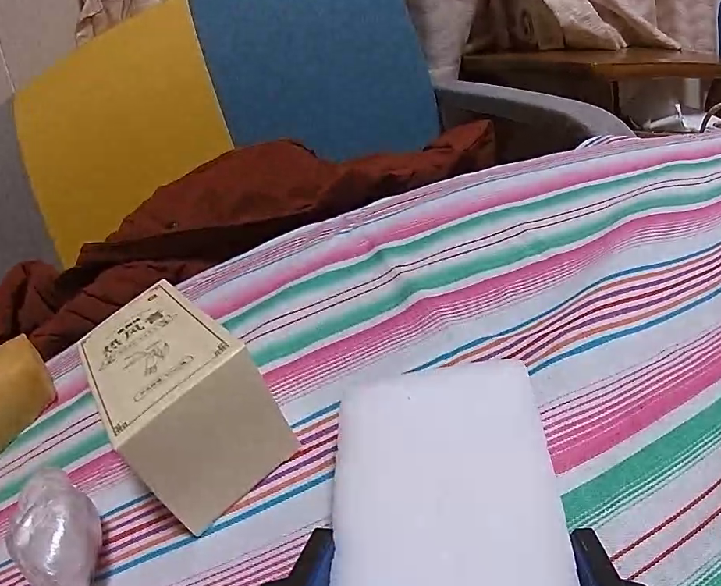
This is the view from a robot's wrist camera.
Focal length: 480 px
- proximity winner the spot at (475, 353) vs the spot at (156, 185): The spot at (475, 353)
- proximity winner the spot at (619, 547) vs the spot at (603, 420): The spot at (619, 547)
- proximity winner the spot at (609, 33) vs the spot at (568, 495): The spot at (568, 495)
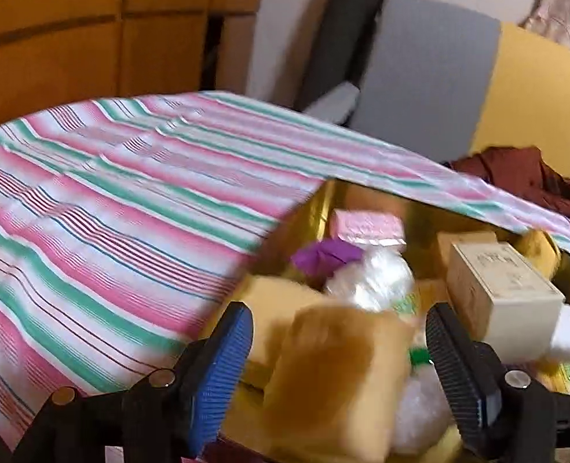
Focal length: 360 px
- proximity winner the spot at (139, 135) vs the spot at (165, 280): The spot at (165, 280)
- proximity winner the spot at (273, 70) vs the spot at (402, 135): The spot at (402, 135)
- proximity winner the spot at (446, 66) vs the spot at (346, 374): The spot at (346, 374)
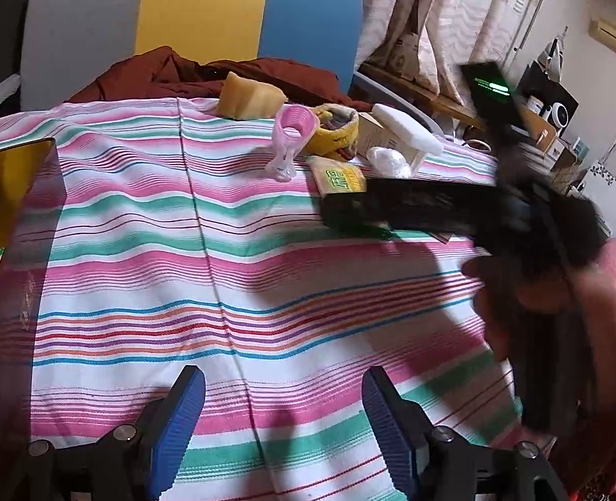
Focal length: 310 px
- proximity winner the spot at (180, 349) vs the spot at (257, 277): The spot at (180, 349)
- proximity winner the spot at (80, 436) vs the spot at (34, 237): The spot at (80, 436)
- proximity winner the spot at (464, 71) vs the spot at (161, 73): The spot at (464, 71)
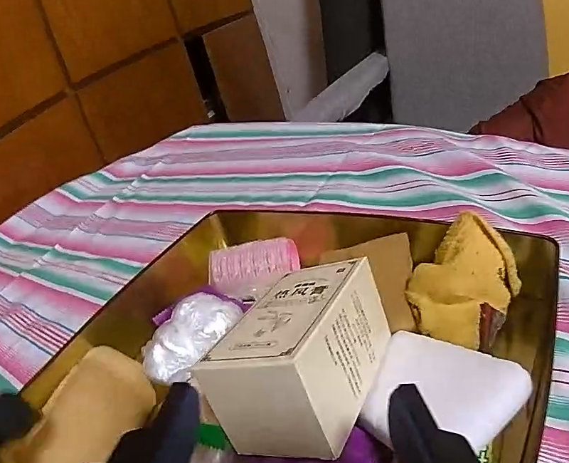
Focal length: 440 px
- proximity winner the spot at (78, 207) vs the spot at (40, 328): The spot at (40, 328)
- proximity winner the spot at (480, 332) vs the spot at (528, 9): The spot at (480, 332)
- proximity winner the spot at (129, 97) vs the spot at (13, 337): The spot at (13, 337)
